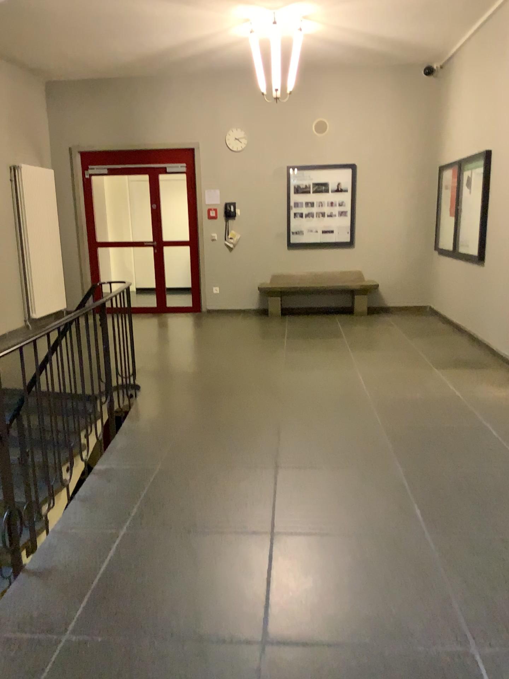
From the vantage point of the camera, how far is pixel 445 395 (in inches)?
175

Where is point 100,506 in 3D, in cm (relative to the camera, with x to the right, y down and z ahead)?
(-77, 88, 285)

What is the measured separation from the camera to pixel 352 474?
10.3 ft

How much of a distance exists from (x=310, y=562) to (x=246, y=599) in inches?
13.6

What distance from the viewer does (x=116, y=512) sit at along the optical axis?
9.15ft

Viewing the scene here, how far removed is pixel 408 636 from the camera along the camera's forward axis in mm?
1911

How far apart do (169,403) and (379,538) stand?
2256 millimetres

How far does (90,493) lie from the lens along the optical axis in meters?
2.99

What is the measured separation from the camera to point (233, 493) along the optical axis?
2.94 meters

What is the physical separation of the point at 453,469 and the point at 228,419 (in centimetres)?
157

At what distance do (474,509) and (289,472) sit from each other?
0.98 metres

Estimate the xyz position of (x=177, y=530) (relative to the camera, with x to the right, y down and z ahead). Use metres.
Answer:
(-0.35, 0.92, 2.60)

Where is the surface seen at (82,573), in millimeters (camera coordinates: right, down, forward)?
(-702, 987, 2303)

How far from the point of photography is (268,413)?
411cm

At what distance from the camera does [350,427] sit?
3836mm

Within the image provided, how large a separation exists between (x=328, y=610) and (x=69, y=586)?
1015 mm

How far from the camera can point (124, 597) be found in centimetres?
215
